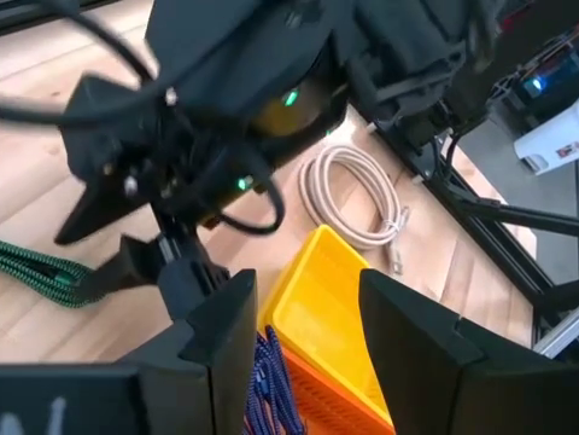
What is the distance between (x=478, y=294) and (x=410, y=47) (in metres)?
0.51

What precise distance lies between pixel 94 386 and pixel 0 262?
0.28m

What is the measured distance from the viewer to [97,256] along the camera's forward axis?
0.30 m

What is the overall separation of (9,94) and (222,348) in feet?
1.14

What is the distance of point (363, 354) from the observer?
15.39 inches

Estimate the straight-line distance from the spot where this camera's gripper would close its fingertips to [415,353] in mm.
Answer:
40

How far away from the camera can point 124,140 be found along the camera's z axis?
0.564 ft

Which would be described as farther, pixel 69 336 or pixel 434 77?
pixel 69 336

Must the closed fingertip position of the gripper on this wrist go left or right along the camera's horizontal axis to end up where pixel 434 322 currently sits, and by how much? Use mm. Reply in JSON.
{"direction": "right", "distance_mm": 21}

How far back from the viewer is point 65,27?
1.196ft

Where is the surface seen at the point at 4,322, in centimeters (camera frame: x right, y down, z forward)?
(-18.8, 6.9, 24.7)

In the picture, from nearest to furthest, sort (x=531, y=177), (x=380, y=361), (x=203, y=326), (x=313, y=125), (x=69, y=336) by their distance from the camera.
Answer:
(x=203, y=326), (x=380, y=361), (x=313, y=125), (x=69, y=336), (x=531, y=177)

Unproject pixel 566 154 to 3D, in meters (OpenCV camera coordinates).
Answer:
(2.218, -0.508, 3.189)

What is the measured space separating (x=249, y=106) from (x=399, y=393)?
0.11 metres

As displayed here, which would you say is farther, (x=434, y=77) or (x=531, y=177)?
(x=531, y=177)

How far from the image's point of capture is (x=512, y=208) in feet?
1.93

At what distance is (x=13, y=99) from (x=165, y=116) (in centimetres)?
21.0

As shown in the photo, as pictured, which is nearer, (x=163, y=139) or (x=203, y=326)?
(x=203, y=326)

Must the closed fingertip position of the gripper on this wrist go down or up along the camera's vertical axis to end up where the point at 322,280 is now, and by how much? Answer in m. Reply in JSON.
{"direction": "down", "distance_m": 0.042}

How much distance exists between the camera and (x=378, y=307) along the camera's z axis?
92mm

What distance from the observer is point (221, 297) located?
85 mm

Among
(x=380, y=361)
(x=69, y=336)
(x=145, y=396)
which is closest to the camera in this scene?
(x=145, y=396)

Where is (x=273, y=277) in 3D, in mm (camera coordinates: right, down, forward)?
(-17, 59, 386)

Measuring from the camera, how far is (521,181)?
3191 mm

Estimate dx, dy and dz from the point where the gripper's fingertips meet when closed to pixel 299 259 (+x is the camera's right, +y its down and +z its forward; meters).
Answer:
(0.002, 0.015, 0.217)

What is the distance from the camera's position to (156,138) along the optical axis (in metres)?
0.18

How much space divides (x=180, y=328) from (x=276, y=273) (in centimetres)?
32.2
